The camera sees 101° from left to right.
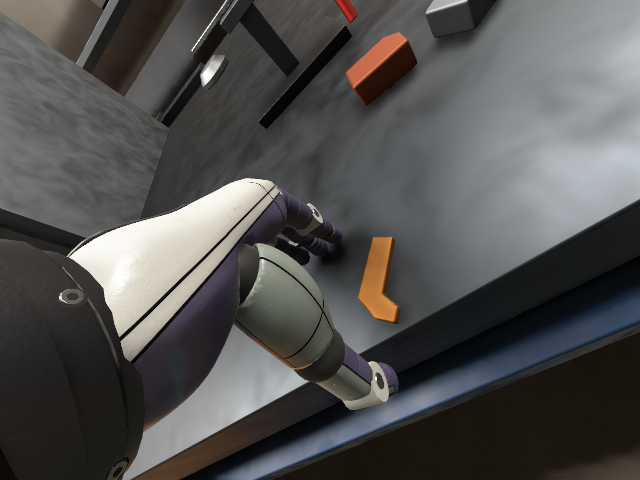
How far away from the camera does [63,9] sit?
2229 mm

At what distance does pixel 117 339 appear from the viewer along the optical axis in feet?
0.157

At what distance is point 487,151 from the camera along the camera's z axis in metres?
0.166

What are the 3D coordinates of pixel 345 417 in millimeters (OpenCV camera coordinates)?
(23, 158, 233)

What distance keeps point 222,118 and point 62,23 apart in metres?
3.035

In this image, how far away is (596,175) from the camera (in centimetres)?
12.5

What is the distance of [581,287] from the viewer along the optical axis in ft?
0.562

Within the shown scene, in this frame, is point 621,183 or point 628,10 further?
point 628,10

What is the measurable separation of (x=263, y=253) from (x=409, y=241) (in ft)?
0.390

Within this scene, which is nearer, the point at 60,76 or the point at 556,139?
the point at 556,139

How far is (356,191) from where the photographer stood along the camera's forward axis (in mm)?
228

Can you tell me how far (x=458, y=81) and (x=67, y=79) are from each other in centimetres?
124.7

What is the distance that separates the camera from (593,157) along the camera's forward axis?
0.129 metres

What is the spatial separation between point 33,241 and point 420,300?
0.813m

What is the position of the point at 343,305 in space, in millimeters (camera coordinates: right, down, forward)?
(17, 47, 187)

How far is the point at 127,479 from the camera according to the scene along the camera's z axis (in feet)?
0.869

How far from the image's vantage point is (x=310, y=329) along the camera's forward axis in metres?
0.089

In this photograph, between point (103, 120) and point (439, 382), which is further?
point (103, 120)

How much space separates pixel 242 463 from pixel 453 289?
0.298 meters

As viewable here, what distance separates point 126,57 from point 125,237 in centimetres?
355.5

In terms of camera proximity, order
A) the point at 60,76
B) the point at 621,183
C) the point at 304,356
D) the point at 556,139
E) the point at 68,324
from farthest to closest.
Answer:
the point at 60,76 > the point at 556,139 > the point at 621,183 > the point at 304,356 > the point at 68,324

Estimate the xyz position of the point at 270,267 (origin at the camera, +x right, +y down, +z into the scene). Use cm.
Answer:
(-1.6, 0.9, 8.3)

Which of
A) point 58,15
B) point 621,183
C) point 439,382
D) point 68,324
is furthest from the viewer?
point 58,15
